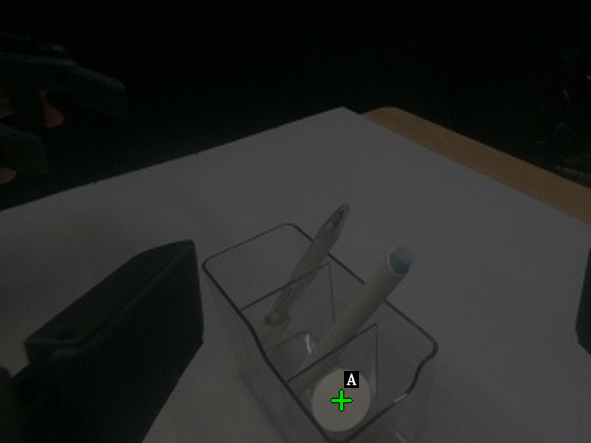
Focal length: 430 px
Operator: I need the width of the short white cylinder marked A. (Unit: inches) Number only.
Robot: 1
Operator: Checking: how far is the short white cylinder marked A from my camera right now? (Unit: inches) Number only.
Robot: 7
